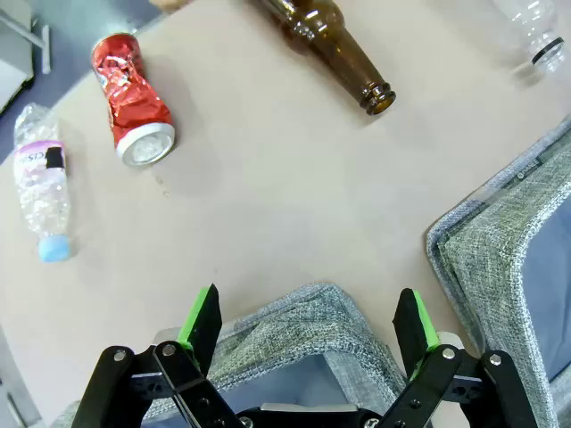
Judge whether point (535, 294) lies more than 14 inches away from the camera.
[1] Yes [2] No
2
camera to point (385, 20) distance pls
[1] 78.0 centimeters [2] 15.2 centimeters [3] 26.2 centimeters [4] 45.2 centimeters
3
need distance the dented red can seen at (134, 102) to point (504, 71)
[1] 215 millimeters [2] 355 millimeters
2
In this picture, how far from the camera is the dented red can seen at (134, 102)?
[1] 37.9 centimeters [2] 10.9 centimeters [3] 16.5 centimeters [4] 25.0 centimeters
4
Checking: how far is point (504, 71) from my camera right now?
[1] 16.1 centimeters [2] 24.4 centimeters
2
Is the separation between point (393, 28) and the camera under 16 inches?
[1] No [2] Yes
2
